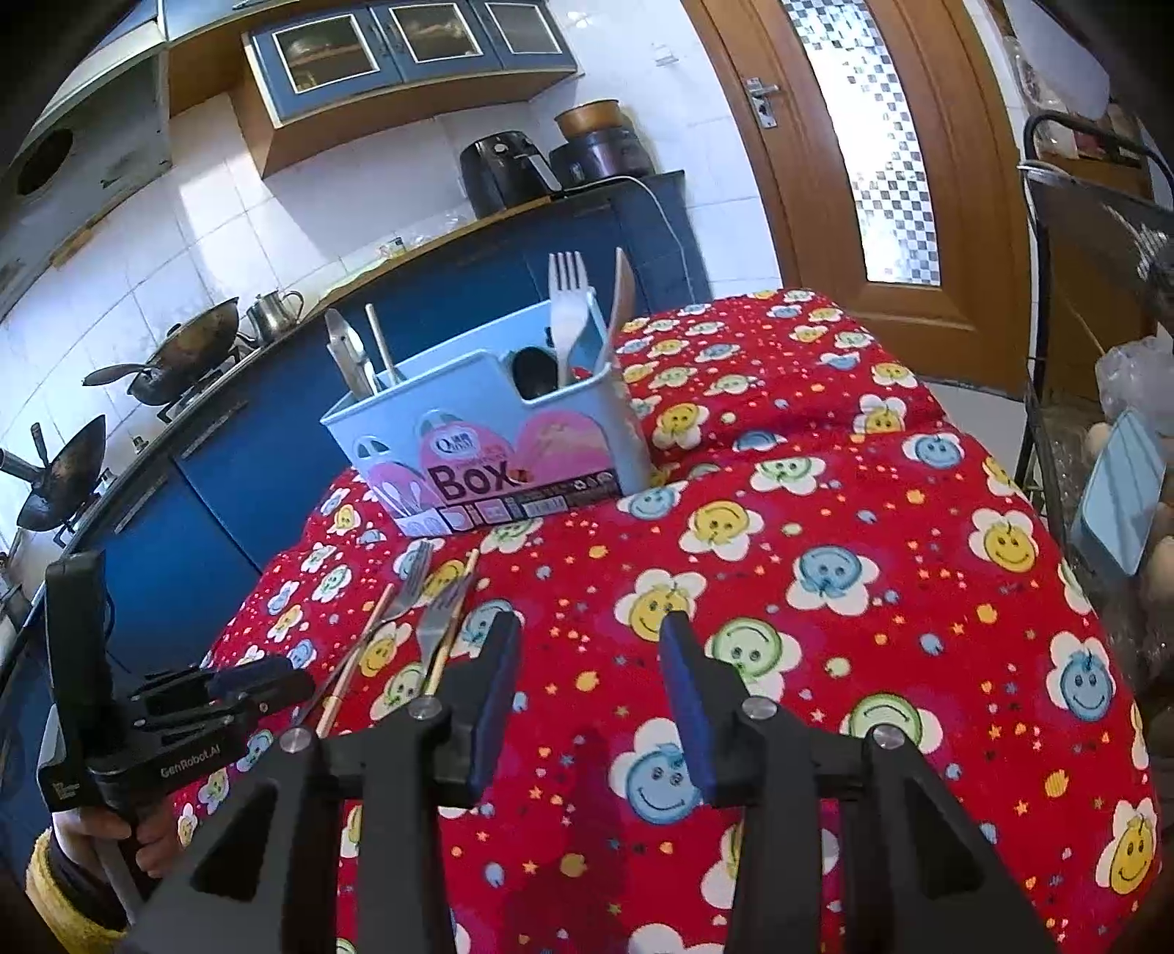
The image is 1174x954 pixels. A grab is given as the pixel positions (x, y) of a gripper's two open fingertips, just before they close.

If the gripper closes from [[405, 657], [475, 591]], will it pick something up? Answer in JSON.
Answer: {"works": false, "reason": "slips"}

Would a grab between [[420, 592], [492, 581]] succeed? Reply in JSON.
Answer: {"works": false, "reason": "slips"}

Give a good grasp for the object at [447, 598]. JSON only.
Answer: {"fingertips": [[412, 624], [475, 616]]}

